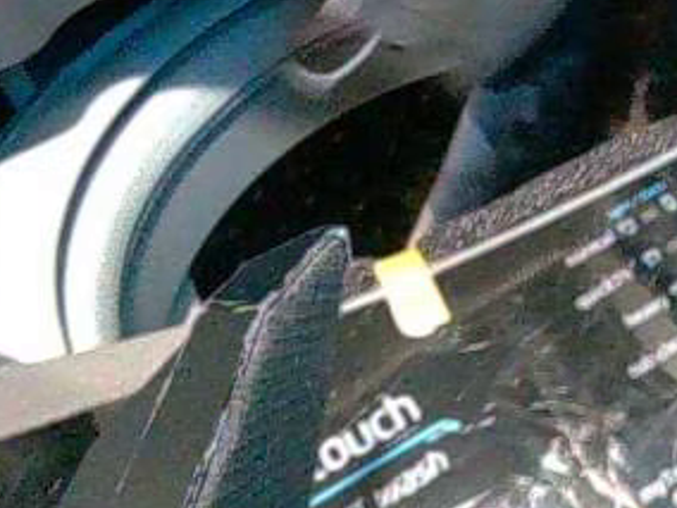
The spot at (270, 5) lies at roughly 490 mm from the camera.
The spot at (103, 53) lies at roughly 458 mm from the camera.
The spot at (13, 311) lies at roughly 375 mm from the camera.
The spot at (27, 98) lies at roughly 446 mm from the camera.
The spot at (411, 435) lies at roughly 165 mm from the camera.
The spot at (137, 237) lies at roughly 454 mm from the camera.
